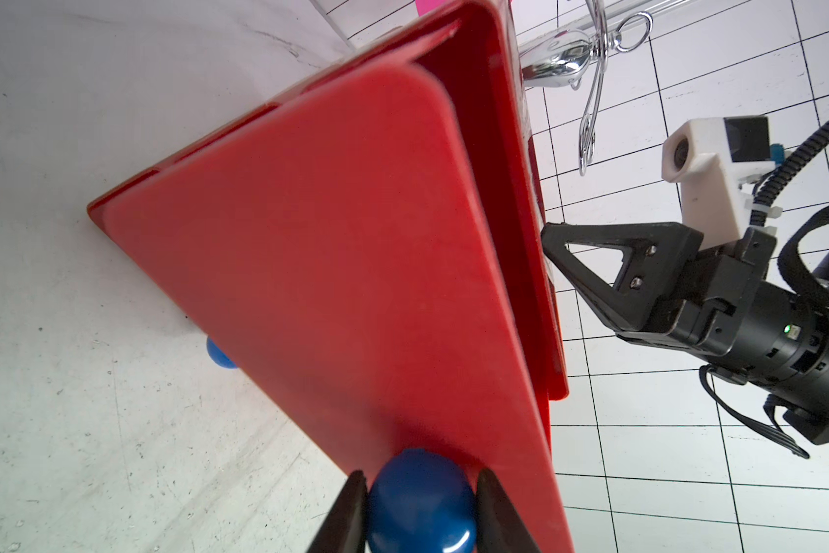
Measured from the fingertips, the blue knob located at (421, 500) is 0.013 m away.
